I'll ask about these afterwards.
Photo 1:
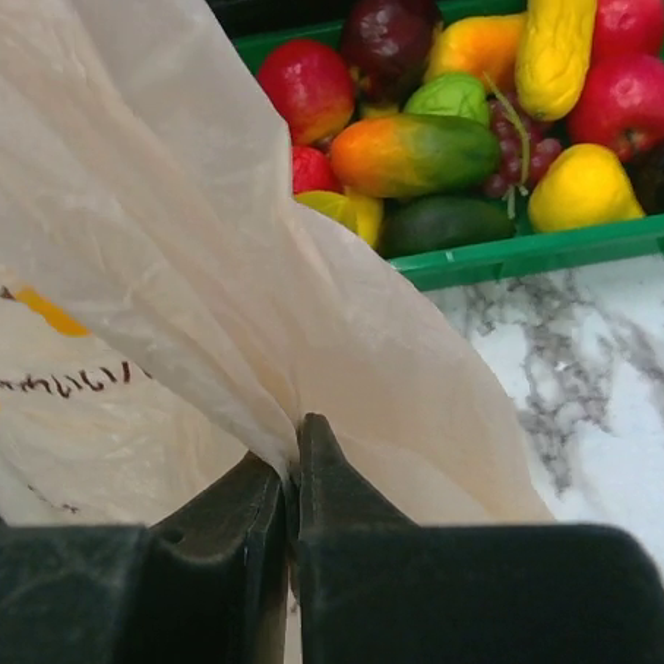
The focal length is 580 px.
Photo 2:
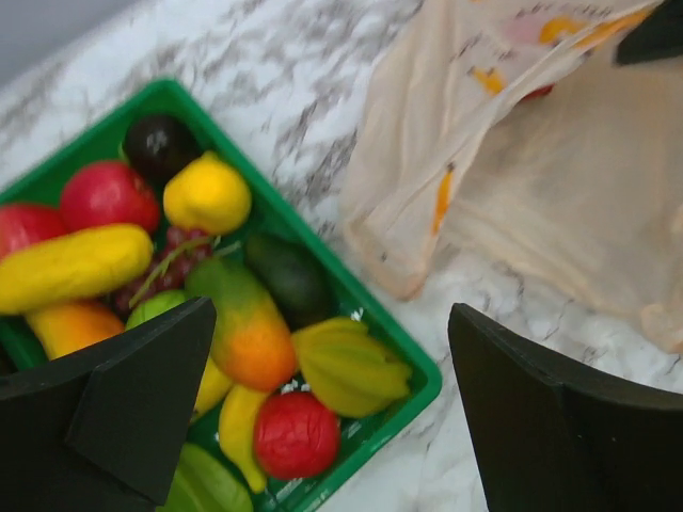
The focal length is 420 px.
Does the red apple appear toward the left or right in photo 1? right
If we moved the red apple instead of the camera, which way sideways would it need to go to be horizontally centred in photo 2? right
